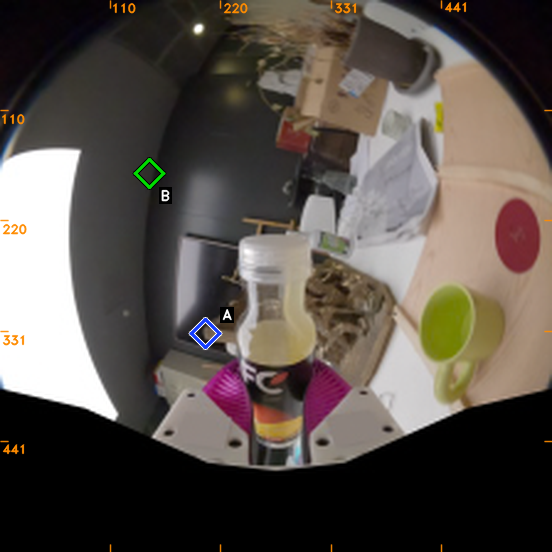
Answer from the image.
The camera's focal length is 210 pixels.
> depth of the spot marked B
212 cm
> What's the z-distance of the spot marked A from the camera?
52 cm
